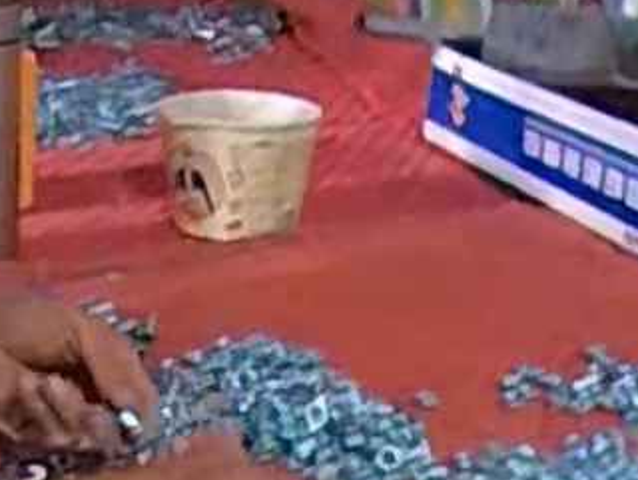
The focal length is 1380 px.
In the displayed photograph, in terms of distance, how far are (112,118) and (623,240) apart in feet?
2.248

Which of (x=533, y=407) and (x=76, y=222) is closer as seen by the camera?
(x=533, y=407)

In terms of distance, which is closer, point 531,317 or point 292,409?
point 292,409

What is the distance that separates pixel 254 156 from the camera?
1192 mm

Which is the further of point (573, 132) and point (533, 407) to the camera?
point (573, 132)

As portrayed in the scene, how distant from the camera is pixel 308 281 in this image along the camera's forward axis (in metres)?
1.168

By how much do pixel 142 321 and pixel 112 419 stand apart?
0.215 meters

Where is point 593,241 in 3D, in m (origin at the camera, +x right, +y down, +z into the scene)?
(0.245, 0.001, 1.259)

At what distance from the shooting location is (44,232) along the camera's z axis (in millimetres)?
1247

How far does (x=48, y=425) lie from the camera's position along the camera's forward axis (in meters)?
0.818

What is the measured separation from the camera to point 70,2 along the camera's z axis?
2116 mm

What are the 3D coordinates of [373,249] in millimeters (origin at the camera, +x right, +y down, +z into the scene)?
(47, 8, 1208)

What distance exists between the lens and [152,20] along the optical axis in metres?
2.174

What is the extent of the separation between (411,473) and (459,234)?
41.5 centimetres

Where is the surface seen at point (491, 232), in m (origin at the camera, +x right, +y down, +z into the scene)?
(0.154, -0.008, 1.254)

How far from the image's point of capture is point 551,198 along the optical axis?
52.50 inches

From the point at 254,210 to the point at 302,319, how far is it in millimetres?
126

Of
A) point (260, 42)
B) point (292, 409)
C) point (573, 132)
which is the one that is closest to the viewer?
point (292, 409)

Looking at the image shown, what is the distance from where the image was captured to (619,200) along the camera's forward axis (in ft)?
4.086

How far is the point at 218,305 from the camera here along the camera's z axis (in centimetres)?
113.3

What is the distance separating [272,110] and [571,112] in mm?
287

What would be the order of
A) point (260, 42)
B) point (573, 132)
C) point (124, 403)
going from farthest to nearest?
point (260, 42) → point (573, 132) → point (124, 403)

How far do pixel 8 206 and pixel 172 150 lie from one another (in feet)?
0.562
